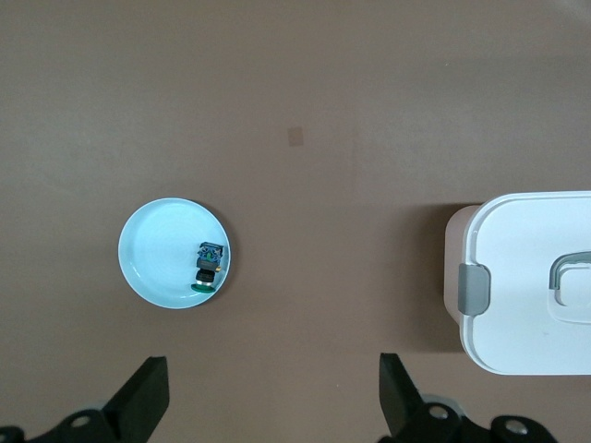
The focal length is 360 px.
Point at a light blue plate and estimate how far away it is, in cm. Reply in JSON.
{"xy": [161, 239], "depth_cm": 60.1}
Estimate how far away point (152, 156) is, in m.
0.587
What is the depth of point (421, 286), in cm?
60.7
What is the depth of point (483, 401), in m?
0.629
